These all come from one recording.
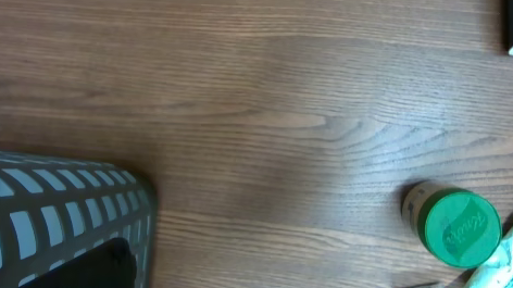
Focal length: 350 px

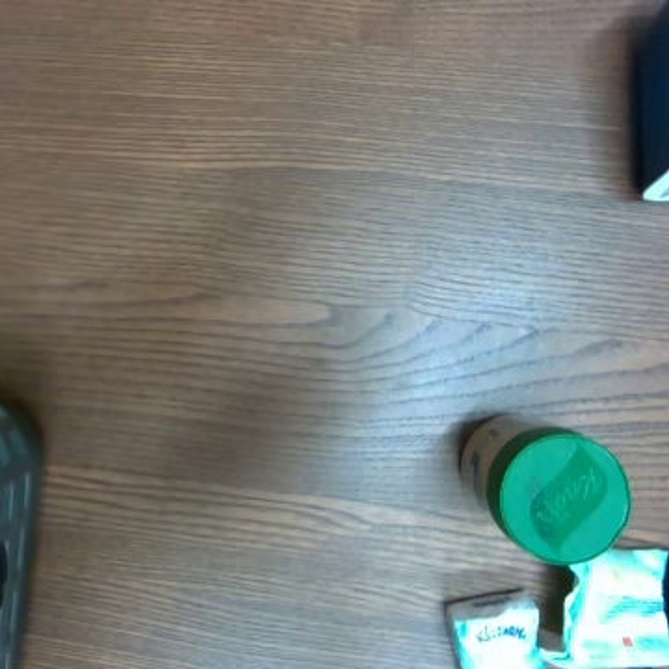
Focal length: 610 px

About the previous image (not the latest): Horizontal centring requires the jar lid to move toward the left.
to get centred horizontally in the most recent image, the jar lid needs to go left.
